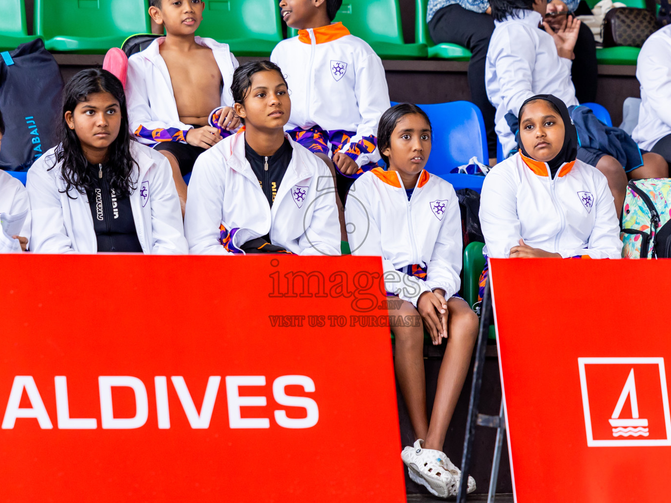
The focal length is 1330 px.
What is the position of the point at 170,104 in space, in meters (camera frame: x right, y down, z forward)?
(-0.77, -0.69, 6.20)

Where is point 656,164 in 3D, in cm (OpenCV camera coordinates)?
(162, -44, 667)

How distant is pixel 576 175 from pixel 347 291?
2467mm

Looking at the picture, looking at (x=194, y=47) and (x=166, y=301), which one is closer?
(x=166, y=301)

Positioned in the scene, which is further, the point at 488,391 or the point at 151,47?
the point at 151,47

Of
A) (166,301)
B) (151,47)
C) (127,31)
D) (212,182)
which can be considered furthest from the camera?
(127,31)

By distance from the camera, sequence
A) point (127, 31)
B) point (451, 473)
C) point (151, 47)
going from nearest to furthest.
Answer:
1. point (451, 473)
2. point (151, 47)
3. point (127, 31)

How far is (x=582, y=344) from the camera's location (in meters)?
3.48

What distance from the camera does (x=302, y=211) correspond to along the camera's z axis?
5.11 metres

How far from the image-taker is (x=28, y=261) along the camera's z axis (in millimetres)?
3157

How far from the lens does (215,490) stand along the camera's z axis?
2998mm

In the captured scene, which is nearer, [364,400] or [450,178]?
[364,400]

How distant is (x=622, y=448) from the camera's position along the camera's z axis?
3362 millimetres

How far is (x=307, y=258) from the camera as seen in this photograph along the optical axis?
335 cm

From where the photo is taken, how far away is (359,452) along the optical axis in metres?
3.13

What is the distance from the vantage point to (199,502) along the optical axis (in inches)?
117

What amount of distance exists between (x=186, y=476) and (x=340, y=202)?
285cm

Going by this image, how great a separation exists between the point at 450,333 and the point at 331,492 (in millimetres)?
1547

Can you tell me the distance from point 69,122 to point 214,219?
64cm

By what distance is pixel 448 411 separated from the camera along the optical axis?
4232mm

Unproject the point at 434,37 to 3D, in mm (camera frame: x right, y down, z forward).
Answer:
(612, -1330, 8215)

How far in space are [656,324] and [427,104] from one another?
3762 millimetres

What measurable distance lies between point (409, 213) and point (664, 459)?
6.94 ft
